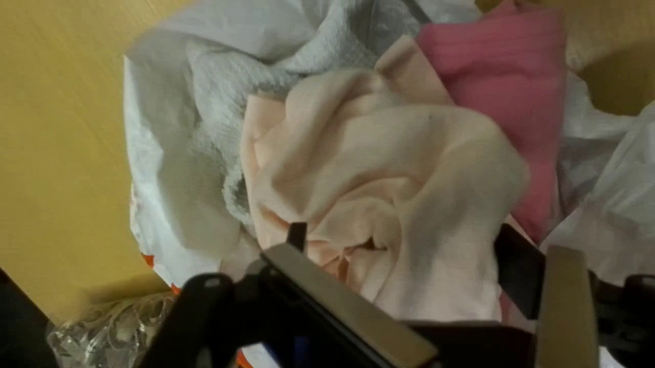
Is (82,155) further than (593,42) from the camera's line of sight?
Yes

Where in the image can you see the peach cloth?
(379, 137)

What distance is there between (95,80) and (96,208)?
0.14 metres

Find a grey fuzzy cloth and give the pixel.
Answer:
[230, 87]

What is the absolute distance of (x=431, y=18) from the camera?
203mm

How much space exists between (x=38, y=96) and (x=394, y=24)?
0.34 m

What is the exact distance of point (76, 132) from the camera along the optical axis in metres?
0.36

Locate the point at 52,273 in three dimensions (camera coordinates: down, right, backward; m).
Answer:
(0.111, -0.349, -0.474)

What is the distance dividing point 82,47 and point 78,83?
3.4cm

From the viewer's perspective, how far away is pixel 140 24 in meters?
0.29

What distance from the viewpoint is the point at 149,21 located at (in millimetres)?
285

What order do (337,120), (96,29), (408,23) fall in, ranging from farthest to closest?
(96,29), (408,23), (337,120)

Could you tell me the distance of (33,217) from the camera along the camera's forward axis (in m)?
0.44

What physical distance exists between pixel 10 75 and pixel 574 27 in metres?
0.46

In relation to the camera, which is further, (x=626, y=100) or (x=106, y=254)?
(x=106, y=254)

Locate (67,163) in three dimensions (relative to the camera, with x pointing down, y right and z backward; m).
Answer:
(-0.022, -0.265, -0.381)

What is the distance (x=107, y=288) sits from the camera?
453mm

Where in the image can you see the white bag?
[158, 204]

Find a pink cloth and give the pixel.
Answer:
(501, 76)

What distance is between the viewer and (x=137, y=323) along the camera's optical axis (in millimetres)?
368

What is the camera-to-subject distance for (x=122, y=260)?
0.42 metres
